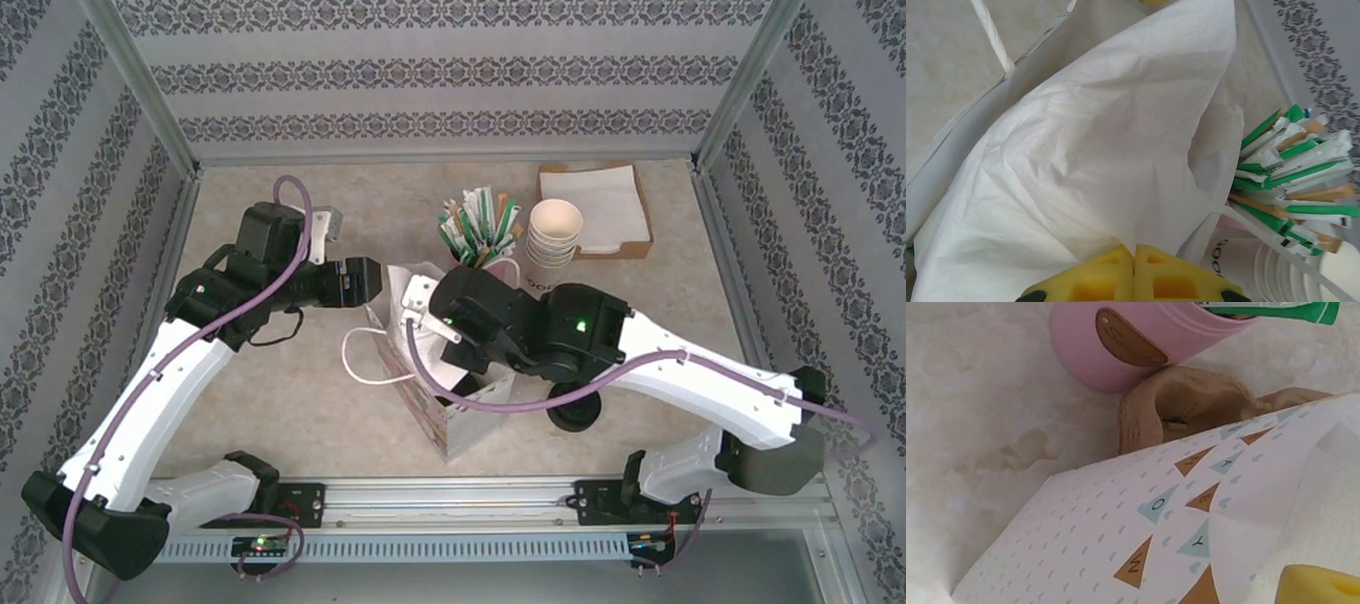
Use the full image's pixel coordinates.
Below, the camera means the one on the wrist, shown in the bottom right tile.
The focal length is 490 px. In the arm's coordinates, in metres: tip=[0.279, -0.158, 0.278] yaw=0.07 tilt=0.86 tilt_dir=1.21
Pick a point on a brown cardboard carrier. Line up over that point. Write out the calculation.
Brown cardboard carrier: at (1194, 403)
Spot straight below the gripper: (914, 567)
Offset right in the picture ≈ 0.181 m
Offset up in the picture ≈ 0.119 m
Picture right, in the arm's axes = (cos(yaw), sin(yaw)) = (cos(0.07), sin(0.07)) = (0.998, 0.070)
Picture up, in the arm's axes = (-sin(yaw), cos(yaw)) = (-0.070, 0.998)
Move = offset right * picture right + offset up * picture up = 0.181 * (0.998, 0.070) + 0.119 * (-0.070, 0.998) = (0.172, 0.131) m
Goal = tip + move = (0.279, -0.158) + (0.172, 0.131) = (0.451, -0.027) m
Distance to move = sqrt(0.172^2 + 0.131^2) = 0.216 m
Lined up to begin with (within 0.02 m)? 0.216 >= 0.02, so no
